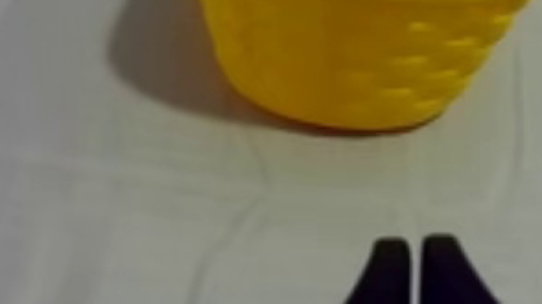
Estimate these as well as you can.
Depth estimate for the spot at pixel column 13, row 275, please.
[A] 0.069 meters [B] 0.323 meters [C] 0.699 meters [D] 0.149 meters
B
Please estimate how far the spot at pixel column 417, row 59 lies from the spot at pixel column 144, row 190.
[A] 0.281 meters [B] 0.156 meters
B
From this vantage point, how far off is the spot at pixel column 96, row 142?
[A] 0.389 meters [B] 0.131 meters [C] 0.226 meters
A
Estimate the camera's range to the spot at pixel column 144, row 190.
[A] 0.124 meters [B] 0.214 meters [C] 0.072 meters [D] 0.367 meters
D
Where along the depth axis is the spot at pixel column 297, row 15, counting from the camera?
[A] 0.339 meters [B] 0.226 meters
A
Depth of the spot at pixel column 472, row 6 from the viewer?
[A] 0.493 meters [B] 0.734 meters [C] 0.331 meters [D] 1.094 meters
C
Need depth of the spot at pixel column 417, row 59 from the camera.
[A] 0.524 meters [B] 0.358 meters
B
